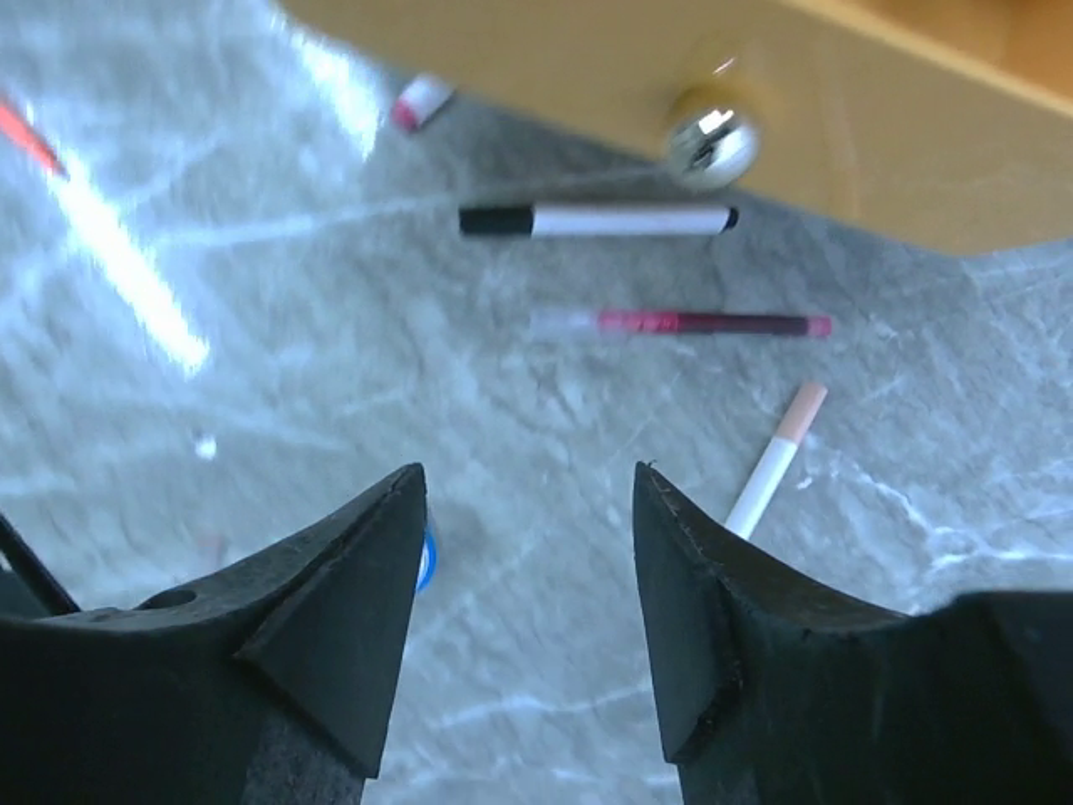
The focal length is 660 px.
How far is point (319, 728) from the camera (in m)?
0.083
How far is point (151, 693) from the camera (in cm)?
5.2
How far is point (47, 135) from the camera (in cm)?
24.4
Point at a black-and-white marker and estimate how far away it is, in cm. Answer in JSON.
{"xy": [533, 218], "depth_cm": 27.2}
